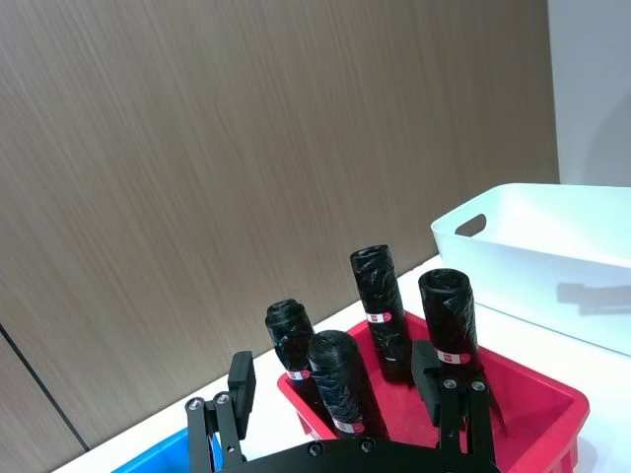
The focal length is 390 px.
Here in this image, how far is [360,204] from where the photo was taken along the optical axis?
0.638m

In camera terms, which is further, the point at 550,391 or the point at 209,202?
the point at 209,202

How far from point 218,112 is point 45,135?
7.93 inches

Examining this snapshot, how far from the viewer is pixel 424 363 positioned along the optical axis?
0.164m

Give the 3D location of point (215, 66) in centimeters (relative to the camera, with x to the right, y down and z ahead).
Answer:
(-13.4, -21.6, 50.8)

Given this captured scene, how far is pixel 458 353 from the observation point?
340mm

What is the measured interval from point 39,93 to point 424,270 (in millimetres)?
615

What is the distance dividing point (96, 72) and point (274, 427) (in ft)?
1.546

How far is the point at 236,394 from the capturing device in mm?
159

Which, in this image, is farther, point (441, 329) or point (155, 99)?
point (155, 99)

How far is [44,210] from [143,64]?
0.210 meters

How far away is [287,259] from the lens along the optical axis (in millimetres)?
597

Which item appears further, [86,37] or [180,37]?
[180,37]

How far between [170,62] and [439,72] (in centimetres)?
43.5

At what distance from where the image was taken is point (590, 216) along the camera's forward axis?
1.812 ft

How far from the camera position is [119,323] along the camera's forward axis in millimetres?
504

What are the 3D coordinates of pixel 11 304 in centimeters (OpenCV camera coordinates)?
(-35.8, 8.7, 44.9)

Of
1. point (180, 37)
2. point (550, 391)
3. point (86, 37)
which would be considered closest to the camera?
point (550, 391)

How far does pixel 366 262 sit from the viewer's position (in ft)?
1.400

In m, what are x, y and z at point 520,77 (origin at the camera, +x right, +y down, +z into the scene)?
(0.392, -0.297, 0.744)

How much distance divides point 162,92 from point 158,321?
0.301m

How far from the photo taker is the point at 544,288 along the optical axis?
44.3 centimetres

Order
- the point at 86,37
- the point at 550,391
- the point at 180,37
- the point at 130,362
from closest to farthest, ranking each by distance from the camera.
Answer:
the point at 550,391, the point at 86,37, the point at 180,37, the point at 130,362
